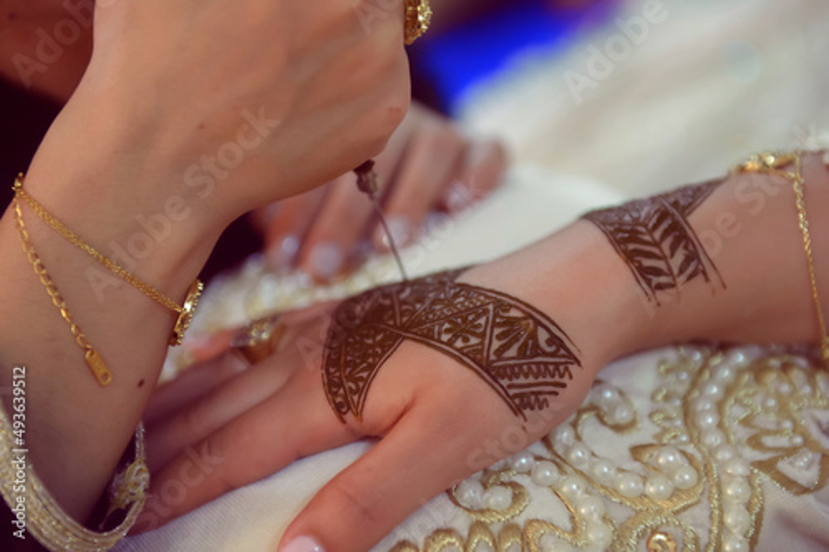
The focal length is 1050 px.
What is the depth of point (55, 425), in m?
0.260
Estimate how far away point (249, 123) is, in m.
0.263
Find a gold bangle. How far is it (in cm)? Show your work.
Pixel: (118, 269)
Opposite edges: (14, 189), (191, 320)
Span in the image = √((191 - 14)² + (320 - 189)²) = 220 px
True span ≈ 5.8 cm
Distance = focal length × true span / span in the image = 1050 × 5.8 / 220 = 27.7 cm
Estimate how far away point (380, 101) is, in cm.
27.3
